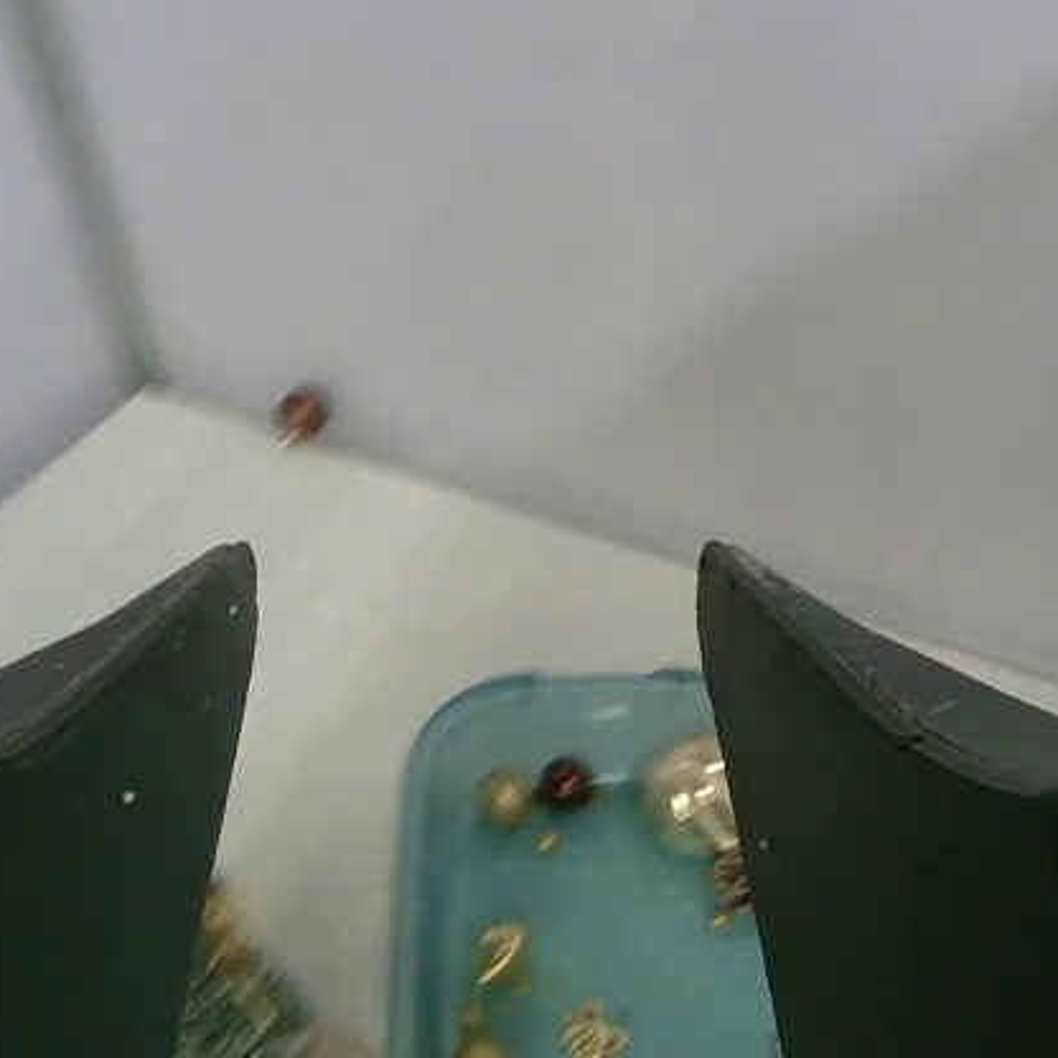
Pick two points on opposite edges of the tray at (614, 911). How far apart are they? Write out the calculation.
True span ≈ 19.3 cm
Opposite edges: (581, 677), (581, 1005)
Span in pixels = 1005 − 677 = 328 px
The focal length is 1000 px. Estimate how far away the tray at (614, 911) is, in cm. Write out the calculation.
Distance from the camera = focal length × true span ÷ span in pixels = 1000 × 19.3 ÷ 328 = 58.8 cm
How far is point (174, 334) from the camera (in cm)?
103.9
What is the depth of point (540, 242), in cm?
74.0
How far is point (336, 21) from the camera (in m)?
0.714
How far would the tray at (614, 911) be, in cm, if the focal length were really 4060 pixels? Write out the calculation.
Distance from the camera = focal length × true span ÷ span in pixels = 4060 × 19.3 ÷ 328 = 238.9 cm
